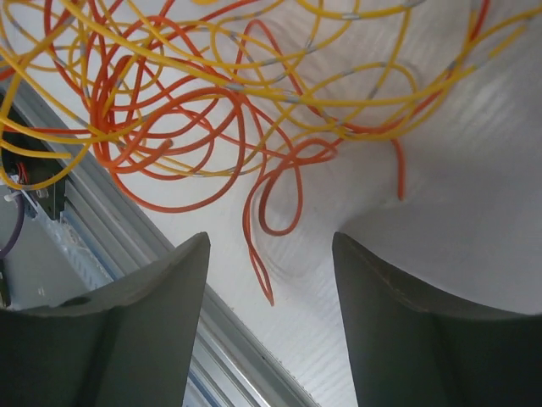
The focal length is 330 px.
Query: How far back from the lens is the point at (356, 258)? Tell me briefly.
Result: Close to 11.6 centimetres.
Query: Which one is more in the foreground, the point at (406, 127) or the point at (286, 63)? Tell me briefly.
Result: The point at (406, 127) is nearer.
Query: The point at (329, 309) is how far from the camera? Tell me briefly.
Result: 16.8 centimetres from the camera.
